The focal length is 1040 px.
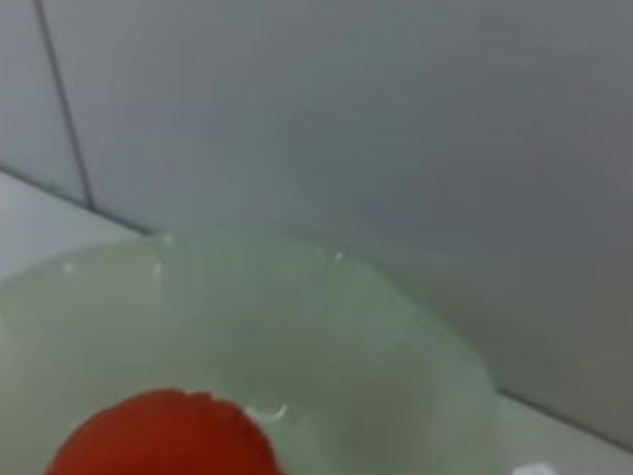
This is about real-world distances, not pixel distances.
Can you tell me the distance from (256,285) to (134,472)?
0.344 ft

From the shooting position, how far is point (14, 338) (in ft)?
1.222

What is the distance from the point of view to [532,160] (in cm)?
31.3

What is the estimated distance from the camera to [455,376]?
0.371 metres

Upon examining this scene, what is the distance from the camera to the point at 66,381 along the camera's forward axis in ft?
1.245

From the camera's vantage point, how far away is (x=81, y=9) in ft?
1.360

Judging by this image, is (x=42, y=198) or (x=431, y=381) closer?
(x=431, y=381)

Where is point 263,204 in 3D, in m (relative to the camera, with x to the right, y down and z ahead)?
(-0.021, -0.013, 0.414)

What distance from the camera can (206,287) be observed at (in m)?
0.395

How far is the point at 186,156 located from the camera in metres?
0.425

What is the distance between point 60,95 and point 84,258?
10.4 cm

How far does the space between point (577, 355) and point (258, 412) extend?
0.399 feet

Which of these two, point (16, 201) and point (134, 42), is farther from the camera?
point (16, 201)

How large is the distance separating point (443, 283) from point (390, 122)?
0.069 meters

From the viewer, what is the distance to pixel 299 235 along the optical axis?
41.3cm

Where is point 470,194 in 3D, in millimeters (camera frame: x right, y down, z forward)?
(51, -14, 338)

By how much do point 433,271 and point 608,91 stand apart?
0.114 metres

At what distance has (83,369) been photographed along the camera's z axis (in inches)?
15.05

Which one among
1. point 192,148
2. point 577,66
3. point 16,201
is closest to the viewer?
point 577,66

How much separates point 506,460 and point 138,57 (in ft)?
0.675

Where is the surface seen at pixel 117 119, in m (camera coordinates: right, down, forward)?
(-0.082, -0.049, 0.441)

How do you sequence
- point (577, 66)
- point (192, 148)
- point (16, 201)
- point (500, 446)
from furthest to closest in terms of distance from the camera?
point (16, 201)
point (192, 148)
point (500, 446)
point (577, 66)

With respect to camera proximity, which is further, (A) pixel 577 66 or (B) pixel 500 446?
(B) pixel 500 446
